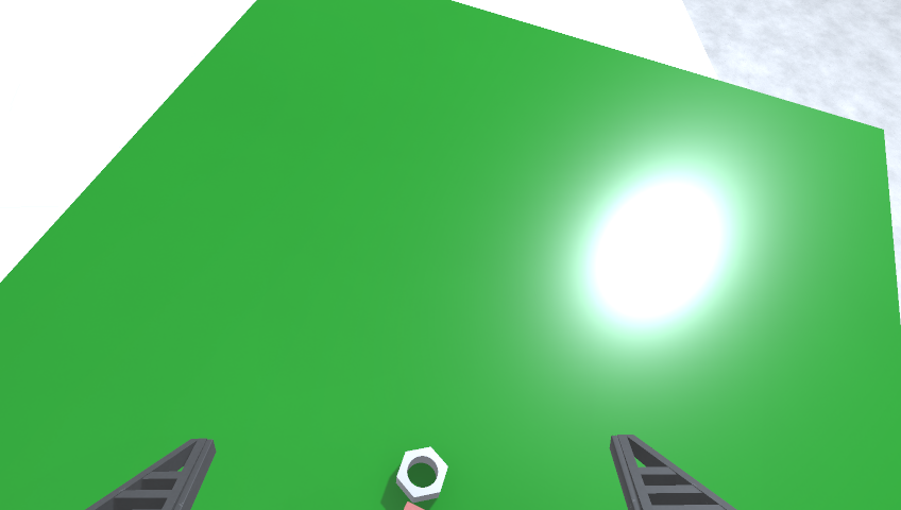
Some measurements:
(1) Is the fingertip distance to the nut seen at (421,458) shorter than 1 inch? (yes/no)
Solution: no
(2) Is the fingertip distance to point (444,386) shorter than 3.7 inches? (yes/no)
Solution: yes
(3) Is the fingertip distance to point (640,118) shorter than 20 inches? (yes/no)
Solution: yes
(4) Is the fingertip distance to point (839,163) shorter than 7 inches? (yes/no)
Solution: no
